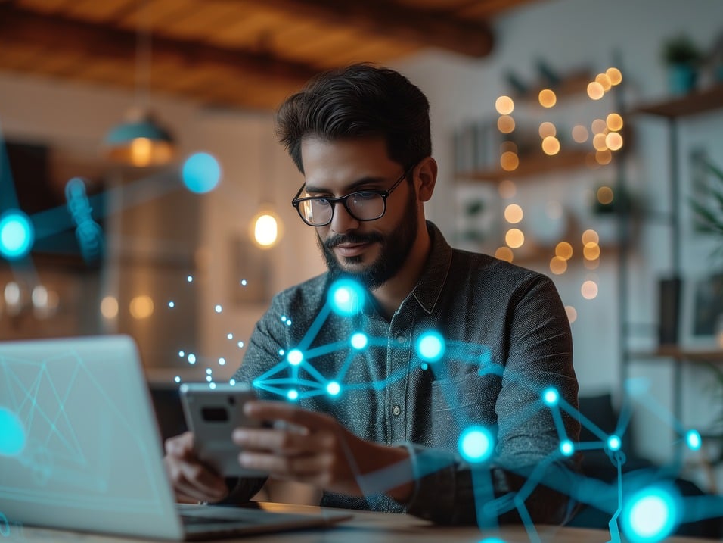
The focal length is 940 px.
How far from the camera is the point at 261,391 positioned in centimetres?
188

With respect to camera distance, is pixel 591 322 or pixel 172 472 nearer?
pixel 172 472

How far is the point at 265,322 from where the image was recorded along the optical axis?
6.67 ft

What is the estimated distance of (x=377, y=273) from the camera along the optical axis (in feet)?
6.23

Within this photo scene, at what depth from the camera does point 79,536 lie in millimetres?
1199

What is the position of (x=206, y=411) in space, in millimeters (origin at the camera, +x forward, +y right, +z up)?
(1211, -201, -182)

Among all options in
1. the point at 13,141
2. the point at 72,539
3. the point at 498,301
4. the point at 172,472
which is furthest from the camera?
the point at 13,141

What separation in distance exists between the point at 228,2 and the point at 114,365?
182 inches

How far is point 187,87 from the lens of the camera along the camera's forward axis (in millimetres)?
7349

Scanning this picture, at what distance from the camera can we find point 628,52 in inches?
199

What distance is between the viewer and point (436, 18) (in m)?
5.77

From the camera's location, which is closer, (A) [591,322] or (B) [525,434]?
(B) [525,434]

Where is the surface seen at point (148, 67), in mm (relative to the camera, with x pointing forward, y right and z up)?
(6732, -1545, 1477)

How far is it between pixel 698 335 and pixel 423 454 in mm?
3598

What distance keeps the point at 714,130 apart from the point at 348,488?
3.94m

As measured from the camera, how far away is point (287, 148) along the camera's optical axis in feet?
6.95

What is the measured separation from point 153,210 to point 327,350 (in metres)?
5.71

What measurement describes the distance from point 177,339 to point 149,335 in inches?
9.0

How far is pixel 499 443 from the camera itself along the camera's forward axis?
161cm

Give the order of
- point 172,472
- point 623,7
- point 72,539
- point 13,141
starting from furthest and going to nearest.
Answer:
point 13,141 > point 623,7 > point 172,472 > point 72,539

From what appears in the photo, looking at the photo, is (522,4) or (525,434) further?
(522,4)

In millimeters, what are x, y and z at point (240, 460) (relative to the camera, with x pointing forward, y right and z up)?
(1202, -157, -244)

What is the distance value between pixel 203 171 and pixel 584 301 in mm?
3721
